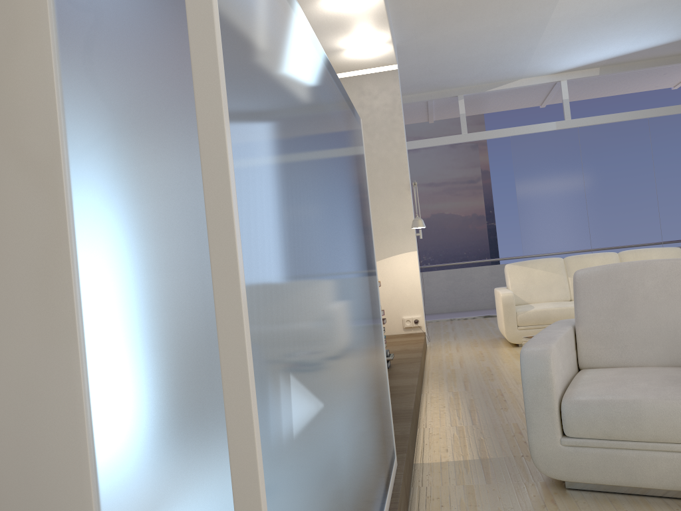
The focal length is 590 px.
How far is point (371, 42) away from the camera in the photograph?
6.01 m

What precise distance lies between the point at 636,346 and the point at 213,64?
2.55m

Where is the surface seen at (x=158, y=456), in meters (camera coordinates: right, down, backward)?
(-0.23, 0.25, -0.75)

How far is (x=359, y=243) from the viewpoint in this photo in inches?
75.4

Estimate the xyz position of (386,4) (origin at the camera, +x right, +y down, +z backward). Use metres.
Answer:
(0.43, -2.33, -5.49)

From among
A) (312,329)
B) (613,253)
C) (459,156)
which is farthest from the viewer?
(459,156)

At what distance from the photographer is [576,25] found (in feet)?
23.2

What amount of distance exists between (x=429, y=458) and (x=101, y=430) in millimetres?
2384

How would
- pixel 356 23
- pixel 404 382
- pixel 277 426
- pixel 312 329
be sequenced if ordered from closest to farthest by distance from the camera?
pixel 277 426 → pixel 312 329 → pixel 404 382 → pixel 356 23

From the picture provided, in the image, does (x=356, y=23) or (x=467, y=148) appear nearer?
(x=356, y=23)

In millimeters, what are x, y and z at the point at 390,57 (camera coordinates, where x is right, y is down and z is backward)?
(554, -2185, -6512)

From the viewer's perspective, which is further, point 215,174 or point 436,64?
point 436,64

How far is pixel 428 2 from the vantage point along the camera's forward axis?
603 cm

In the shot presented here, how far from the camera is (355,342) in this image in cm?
161

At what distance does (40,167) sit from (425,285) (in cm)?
978

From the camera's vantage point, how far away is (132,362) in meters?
0.75

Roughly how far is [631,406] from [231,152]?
2027mm

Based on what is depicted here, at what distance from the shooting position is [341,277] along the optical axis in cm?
149

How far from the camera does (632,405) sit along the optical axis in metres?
2.20

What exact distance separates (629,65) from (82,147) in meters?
9.63

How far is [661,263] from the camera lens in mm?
2750

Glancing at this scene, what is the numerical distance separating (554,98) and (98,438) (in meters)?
10.5

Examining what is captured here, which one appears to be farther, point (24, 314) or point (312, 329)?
point (312, 329)
